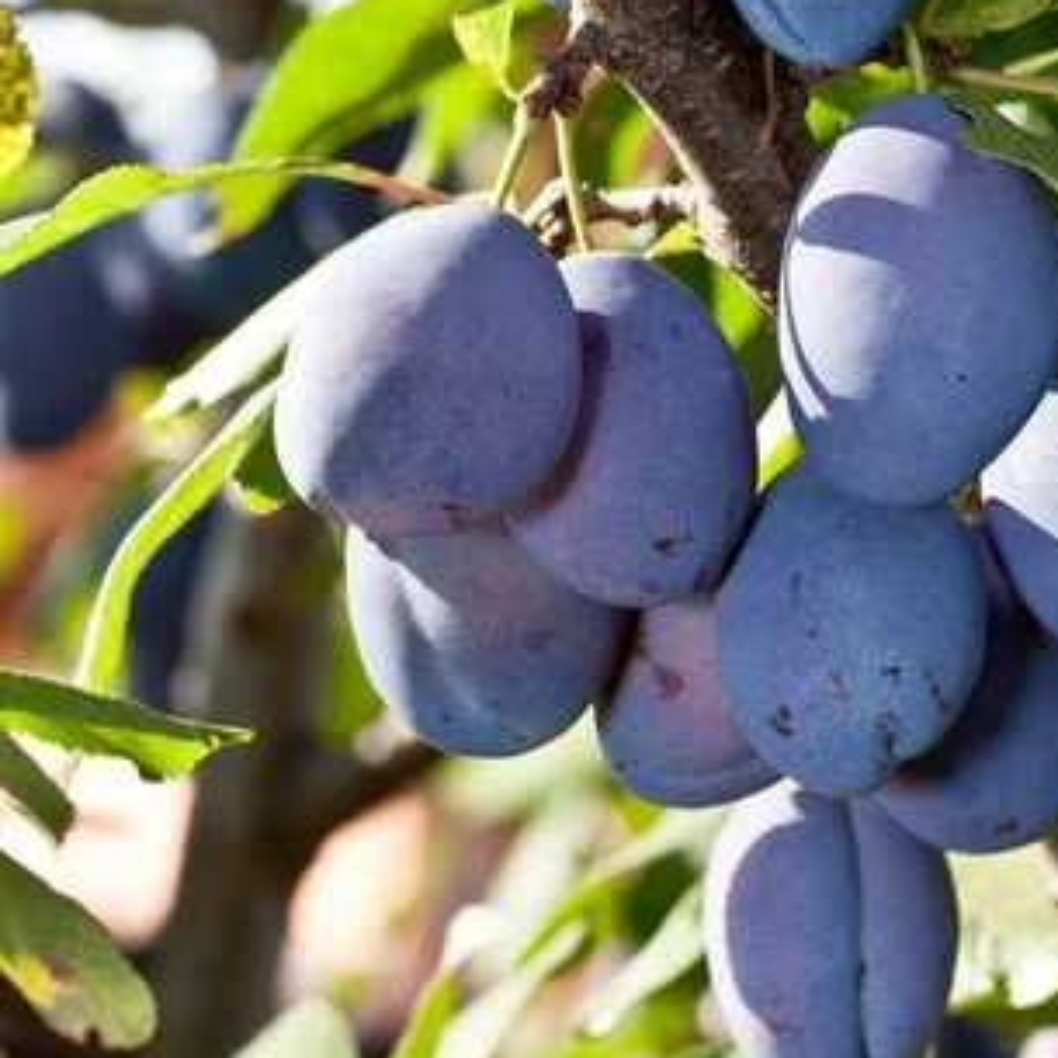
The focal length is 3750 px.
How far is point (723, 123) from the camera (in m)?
0.435
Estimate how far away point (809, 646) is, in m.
0.427
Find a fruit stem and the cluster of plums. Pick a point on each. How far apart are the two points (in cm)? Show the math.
Fruit stem: pixel (574, 182), depth ≈ 45.2 cm
Cluster of plums: pixel (809, 584), depth ≈ 42.8 cm
Gap in the image plane ≈ 5.4 cm
Depth gap = 45.2 - 42.8 = 2.4 cm
Straight-line distance = sqrt(gap in the image plane^2 + depth gap^2) = sqrt(5.4^2 + 2.4^2) = 5.9 cm
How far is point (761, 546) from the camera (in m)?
0.435
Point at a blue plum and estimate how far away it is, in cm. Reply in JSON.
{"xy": [917, 303], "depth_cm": 40.7}
